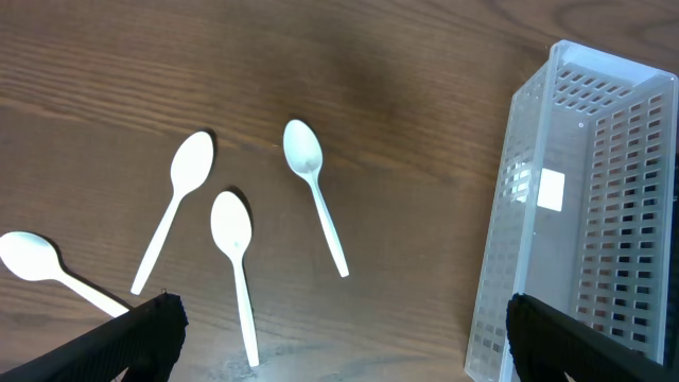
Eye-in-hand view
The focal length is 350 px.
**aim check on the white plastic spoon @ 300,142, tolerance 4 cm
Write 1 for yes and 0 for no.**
0

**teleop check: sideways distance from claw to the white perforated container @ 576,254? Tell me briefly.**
Estimate: 26.2 cm to the right.

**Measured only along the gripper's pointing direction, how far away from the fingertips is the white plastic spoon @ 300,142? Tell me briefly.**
Around 27.7 cm to go.

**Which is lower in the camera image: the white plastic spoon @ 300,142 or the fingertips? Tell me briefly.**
The fingertips are lower in the camera image.

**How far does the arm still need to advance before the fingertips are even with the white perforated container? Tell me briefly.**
24.2 cm.

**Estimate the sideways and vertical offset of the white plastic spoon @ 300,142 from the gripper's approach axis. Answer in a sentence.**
Go 4.4 cm to the left and 4.0 cm down.

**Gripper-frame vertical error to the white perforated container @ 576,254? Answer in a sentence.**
Move 15.7 cm down.

